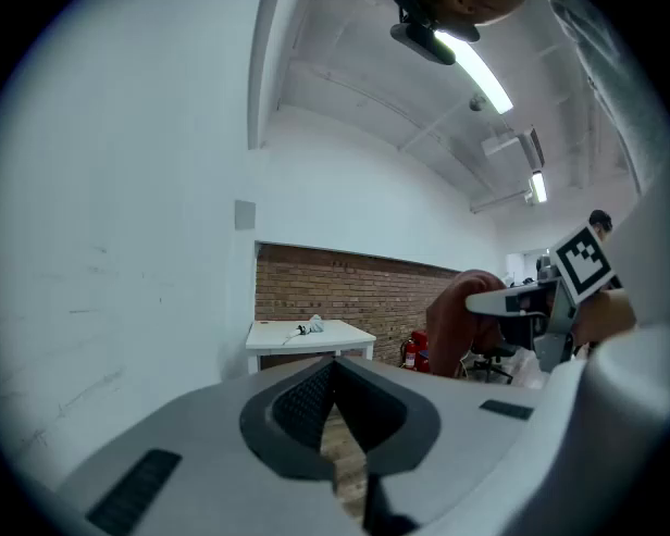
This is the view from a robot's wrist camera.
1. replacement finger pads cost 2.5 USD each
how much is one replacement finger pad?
2.5 USD
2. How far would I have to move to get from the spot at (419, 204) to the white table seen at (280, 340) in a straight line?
Roughly 7.7 ft.
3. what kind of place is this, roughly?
An indoor workshop or lab-like room
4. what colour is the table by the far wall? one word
White
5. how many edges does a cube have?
12 edges
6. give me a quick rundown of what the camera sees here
A wide fisheye view from a gripper, with its dark jaws at the bottom, looking into a white-walled room with a strip of brick along the far side. A table with a small item on it stands near the bricks, and some red equipment is on the floor beside it. On the right, someone's arm is near another gripper device carrying a black and white square marker, and long lights hang from the ceiling.
